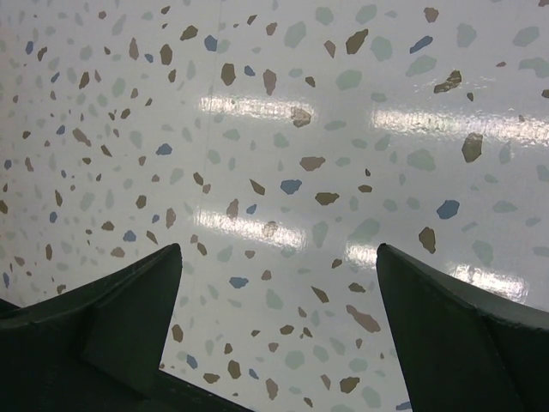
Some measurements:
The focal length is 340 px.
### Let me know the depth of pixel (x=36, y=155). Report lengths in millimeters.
399

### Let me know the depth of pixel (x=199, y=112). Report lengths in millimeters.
308

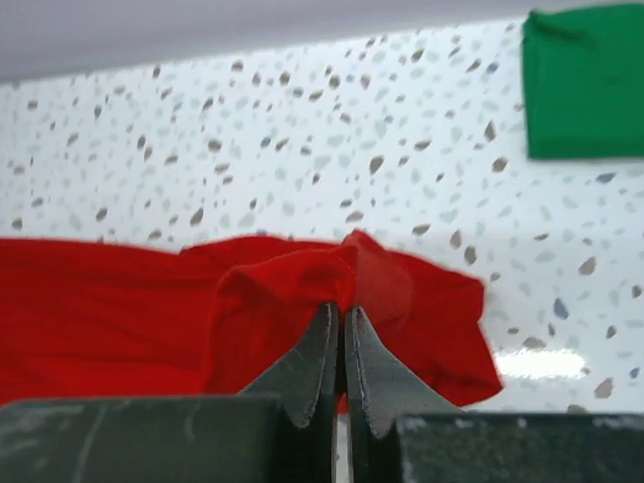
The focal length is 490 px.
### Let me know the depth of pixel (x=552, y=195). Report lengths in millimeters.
509

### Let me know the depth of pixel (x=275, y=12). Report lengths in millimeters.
665

